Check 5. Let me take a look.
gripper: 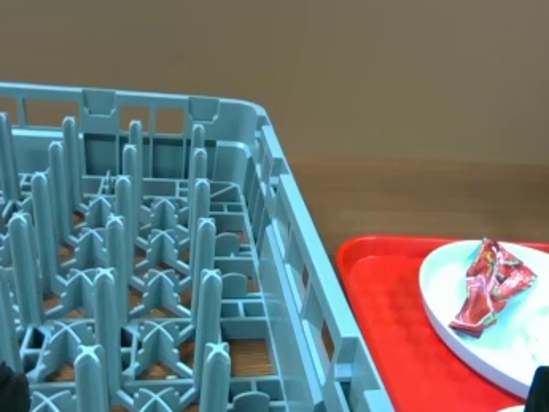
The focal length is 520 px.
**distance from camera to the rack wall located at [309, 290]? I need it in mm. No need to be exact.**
272

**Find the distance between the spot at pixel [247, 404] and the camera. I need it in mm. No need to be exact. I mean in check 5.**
275

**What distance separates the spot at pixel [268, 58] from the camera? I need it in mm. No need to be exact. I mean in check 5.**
588

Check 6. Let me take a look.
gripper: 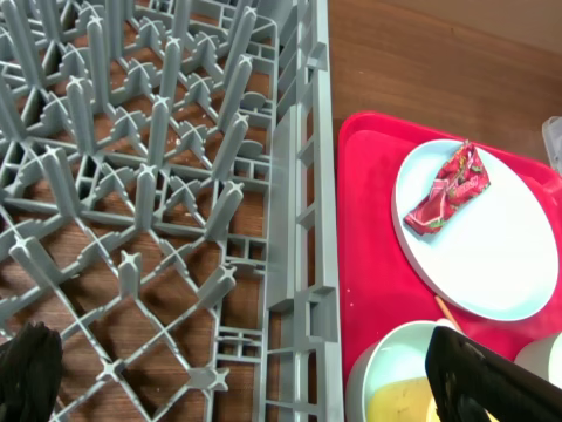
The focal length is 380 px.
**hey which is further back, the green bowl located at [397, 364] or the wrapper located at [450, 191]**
wrapper

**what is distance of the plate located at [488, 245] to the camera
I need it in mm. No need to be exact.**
401

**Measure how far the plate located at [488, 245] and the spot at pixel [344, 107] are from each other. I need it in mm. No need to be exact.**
203

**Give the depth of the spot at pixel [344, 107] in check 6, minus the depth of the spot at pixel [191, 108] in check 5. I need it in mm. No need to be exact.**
-66

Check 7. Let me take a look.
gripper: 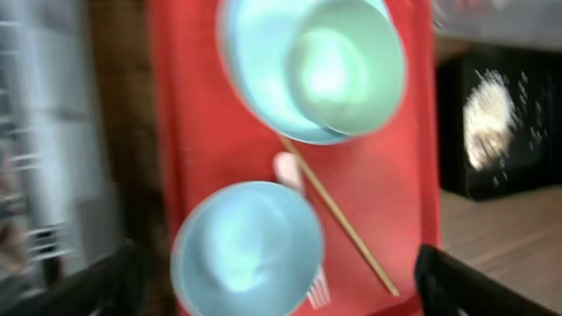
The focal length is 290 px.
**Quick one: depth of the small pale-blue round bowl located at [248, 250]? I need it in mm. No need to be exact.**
267

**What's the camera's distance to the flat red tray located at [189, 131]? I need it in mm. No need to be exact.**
246

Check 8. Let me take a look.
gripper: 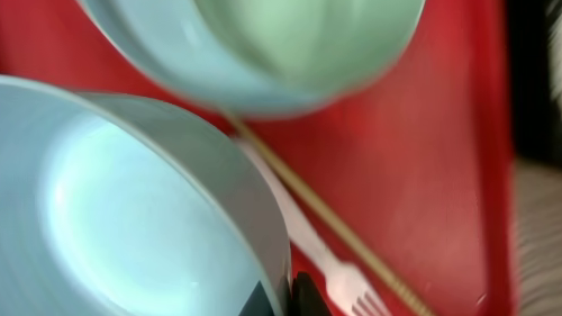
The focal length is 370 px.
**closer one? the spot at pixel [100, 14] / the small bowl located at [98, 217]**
small bowl located at [98, 217]

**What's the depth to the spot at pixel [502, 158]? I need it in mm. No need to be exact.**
248

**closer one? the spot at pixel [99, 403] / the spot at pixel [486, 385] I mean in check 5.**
spot at pixel [99, 403]

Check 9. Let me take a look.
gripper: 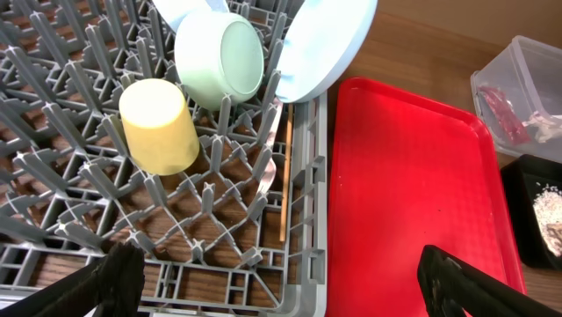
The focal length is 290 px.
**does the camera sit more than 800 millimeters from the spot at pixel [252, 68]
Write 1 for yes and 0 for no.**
0

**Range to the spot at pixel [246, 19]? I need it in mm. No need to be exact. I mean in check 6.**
293

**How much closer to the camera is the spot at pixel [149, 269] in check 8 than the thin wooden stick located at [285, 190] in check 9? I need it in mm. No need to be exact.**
229

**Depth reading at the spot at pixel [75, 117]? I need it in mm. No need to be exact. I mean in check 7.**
171

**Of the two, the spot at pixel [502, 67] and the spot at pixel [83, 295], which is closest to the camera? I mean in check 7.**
spot at pixel [83, 295]

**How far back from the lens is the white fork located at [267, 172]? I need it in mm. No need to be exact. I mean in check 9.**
351

